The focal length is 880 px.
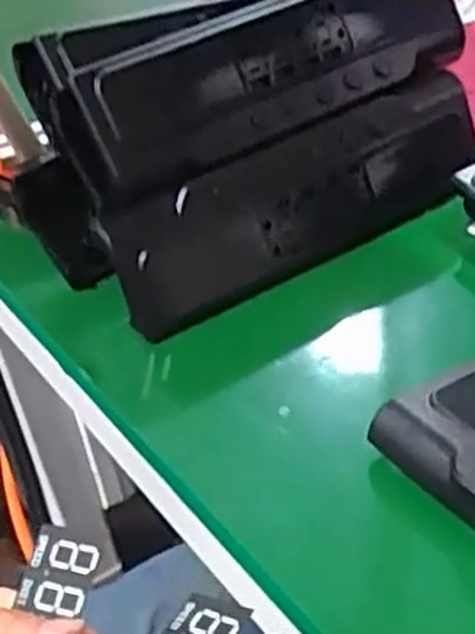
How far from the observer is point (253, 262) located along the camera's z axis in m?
0.498

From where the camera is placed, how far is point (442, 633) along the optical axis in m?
0.320

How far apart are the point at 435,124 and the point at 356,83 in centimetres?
5.5

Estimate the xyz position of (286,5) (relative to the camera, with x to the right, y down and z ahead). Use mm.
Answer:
(28, -171, 519)

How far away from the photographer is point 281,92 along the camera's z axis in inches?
20.04

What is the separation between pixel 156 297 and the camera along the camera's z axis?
1.569ft

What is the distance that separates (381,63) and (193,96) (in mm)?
126

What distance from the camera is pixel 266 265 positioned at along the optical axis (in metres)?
0.503

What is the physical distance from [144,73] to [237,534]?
0.243 m

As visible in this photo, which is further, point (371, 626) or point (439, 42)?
point (439, 42)

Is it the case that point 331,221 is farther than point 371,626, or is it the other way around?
point 331,221

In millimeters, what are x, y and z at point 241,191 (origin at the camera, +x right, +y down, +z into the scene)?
(3, -67, 493)

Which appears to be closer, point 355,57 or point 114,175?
point 114,175

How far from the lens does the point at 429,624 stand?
32.4cm

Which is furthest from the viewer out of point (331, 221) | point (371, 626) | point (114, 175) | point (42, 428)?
point (42, 428)

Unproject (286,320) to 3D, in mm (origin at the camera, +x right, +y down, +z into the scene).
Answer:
(27, 3, 490)

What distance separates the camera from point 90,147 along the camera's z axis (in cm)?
46.9

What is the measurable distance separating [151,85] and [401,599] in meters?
0.289

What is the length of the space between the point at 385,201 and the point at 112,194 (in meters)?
0.164

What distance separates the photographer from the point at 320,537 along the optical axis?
36.4 centimetres

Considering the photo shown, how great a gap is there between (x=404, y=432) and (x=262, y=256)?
0.524 feet

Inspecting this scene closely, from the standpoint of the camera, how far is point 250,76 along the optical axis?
0.499m

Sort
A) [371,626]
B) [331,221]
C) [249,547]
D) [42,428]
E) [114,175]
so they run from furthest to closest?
1. [42,428]
2. [331,221]
3. [114,175]
4. [249,547]
5. [371,626]
